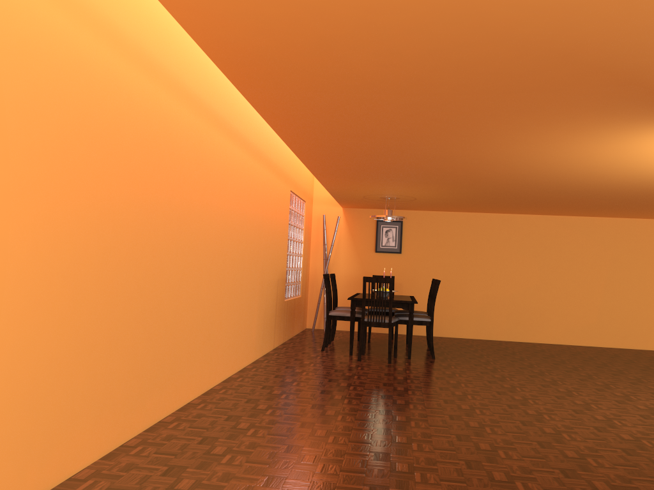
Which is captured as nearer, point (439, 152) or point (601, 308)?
point (439, 152)

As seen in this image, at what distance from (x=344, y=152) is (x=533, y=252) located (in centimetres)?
445

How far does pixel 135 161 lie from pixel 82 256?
60cm

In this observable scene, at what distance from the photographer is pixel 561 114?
9.54 feet

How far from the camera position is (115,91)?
95.8 inches

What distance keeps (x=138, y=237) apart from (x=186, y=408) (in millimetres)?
1181

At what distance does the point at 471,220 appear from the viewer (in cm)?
773

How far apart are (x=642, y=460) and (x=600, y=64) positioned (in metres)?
1.92

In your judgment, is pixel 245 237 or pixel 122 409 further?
pixel 245 237

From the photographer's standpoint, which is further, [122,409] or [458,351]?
[458,351]

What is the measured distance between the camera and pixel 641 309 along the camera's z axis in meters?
7.41

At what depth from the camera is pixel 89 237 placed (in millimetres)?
2279

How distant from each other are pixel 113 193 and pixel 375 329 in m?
5.77

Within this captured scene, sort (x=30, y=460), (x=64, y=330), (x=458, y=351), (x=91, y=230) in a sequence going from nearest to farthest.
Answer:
1. (x=30, y=460)
2. (x=64, y=330)
3. (x=91, y=230)
4. (x=458, y=351)

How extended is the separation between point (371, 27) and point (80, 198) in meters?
1.27

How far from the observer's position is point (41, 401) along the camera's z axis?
201 cm

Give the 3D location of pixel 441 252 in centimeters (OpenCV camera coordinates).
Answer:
(156, 10, 776)

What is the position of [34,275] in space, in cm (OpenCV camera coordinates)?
(-100, 10, 194)

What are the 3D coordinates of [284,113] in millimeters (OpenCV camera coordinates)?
(-237, -733, 3162)

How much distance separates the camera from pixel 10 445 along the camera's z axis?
186 centimetres

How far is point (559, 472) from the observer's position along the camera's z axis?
2548 millimetres

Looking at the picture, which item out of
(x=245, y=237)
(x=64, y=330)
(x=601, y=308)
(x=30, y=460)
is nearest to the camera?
(x=30, y=460)

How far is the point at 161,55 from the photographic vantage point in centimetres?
287
